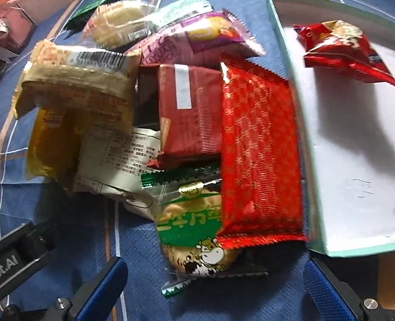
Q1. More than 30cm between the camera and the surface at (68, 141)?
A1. no

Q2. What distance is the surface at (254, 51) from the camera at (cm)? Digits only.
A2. 13.8

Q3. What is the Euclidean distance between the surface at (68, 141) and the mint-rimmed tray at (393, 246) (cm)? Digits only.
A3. 23.8

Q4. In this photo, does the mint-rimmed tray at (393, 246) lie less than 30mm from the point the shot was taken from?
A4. no

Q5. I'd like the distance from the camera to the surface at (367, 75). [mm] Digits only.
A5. 100

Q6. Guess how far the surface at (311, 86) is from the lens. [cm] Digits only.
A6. 14.4

